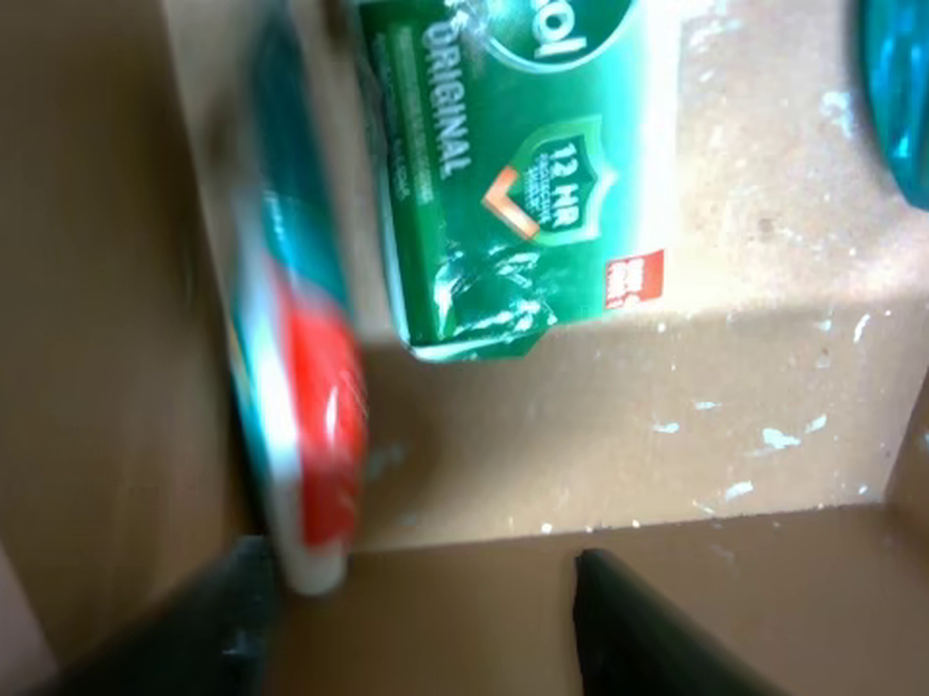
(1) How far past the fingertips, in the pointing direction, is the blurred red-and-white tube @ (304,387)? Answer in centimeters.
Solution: The blurred red-and-white tube @ (304,387) is 4.2 cm ahead.
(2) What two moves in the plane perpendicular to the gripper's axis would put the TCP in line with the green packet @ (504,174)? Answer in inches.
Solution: The alignment correction needed for the green packet @ (504,174) in the gripper's own frame is 0.6 in to the right and 2.0 in up.
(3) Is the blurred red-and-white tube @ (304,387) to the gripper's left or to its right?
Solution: Left!
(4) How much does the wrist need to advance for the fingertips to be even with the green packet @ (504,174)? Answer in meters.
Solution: It's 0.040 m.
